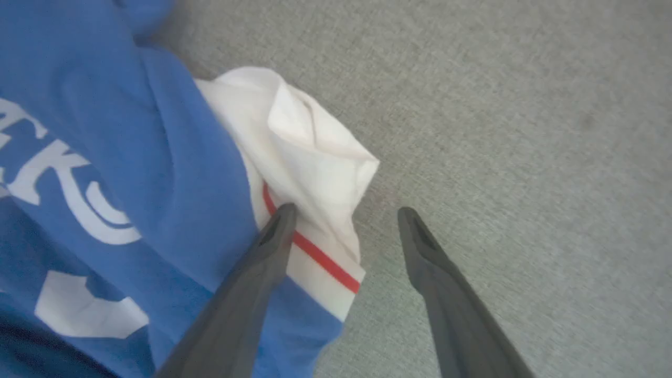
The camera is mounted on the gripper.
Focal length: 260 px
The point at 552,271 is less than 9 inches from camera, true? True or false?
true
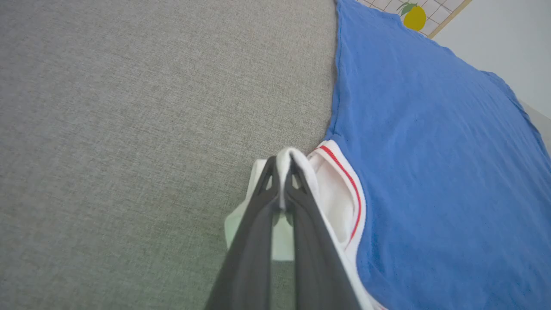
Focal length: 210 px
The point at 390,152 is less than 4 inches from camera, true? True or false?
false
